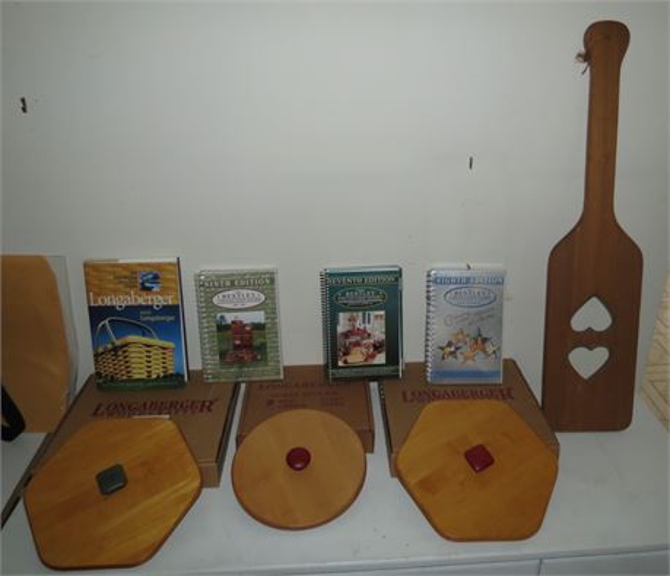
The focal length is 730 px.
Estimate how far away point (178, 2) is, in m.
1.208
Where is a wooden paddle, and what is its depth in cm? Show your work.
Pixel: (594, 268)
Edges: (586, 429), (609, 22)
Apparent span = sqrt((609 - 586)^2 + (429 - 22)^2) = 408 px
Actual span ≈ 73.1 cm
Depth = focal length * actual span / apparent span = 730 * 73.1 / 408 = 130.8 cm
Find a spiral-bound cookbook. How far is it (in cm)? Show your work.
Pixel: (464, 325)
Edges: (461, 383), (466, 266)
Apparent span = sqrt((466 - 461)^2 + (383 - 266)^2) = 117 px
Actual span ≈ 21.8 cm
Depth = focal length * actual span / apparent span = 730 * 21.8 / 117 = 136.0 cm
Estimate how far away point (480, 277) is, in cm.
133.8
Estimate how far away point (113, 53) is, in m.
1.232
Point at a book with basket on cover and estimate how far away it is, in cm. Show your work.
Pixel: (136, 322)
Edges: (126, 259), (148, 388)
Apparent span = sqrt((148 - 126)^2 + (388 - 259)^2) = 131 px
Actual span ≈ 24.1 cm
Depth = focal length * actual span / apparent span = 730 * 24.1 / 131 = 134.3 cm
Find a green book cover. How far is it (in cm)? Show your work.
Pixel: (362, 322)
Edges: (361, 266), (364, 376)
Apparent span = sqrt((364 - 361)^2 + (376 - 266)^2) = 110 px
Actual span ≈ 20.4 cm
Depth = focal length * actual span / apparent span = 730 * 20.4 / 110 = 135.4 cm
